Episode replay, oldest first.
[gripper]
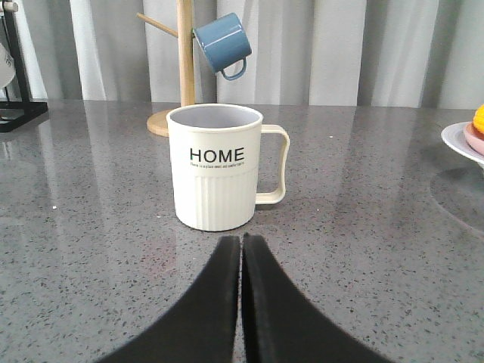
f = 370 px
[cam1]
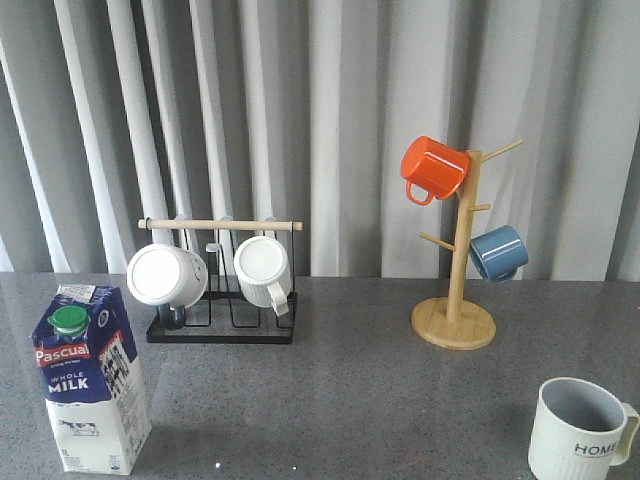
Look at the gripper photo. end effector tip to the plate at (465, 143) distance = 44 centimeters
